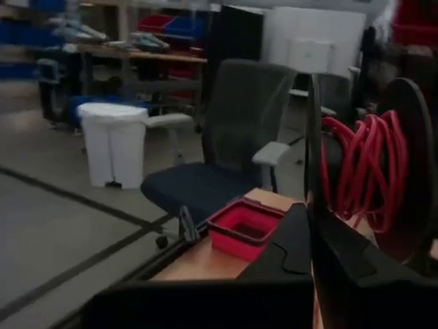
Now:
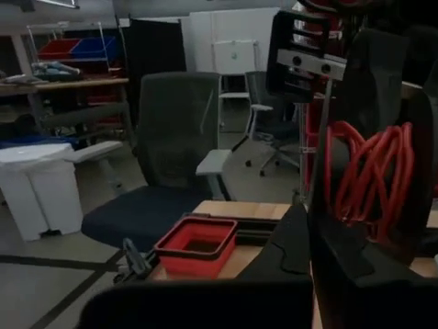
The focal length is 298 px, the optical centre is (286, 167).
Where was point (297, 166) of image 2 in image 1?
hidden
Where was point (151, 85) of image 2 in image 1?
[228, 70]
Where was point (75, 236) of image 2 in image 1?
[134, 192]
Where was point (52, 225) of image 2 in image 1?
[117, 178]
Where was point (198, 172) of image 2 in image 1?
[255, 160]
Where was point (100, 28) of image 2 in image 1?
[194, 9]
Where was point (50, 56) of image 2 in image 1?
[147, 28]
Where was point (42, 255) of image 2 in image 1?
[103, 202]
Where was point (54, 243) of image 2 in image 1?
[115, 194]
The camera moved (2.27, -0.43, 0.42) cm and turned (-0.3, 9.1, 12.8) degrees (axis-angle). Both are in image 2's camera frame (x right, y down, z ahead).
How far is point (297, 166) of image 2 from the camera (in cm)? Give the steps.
In image 1: hidden, so can't triangulate
Estimated depth: about 322.1 cm
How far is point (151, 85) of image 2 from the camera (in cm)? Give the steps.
In image 1: (228, 70)
Lens distortion: small
Corrected for the turn = (228, 70) rotated by (0.3, -9.1, -12.8) degrees = (155, 85)
Shift in x = 155 - 151 = 4 px, too small to triangulate
Estimated depth: about 143.8 cm
